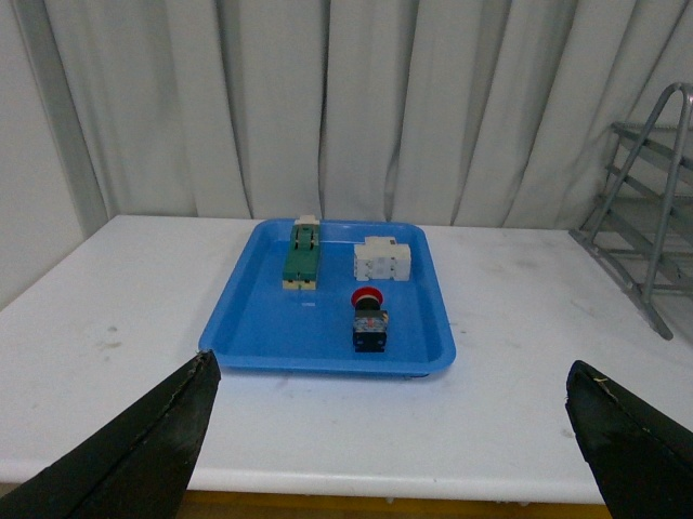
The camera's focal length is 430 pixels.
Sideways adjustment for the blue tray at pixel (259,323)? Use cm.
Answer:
11.2 cm to the left
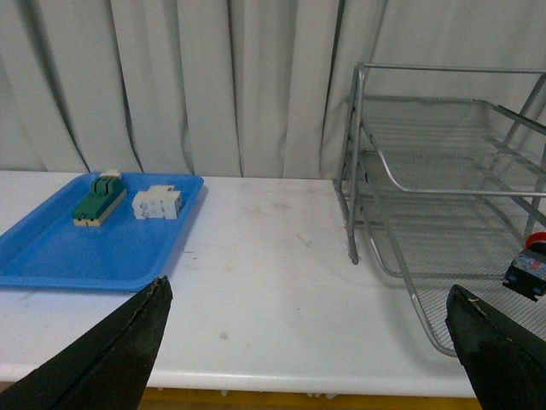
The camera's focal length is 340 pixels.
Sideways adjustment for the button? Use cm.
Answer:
23.8 cm to the right
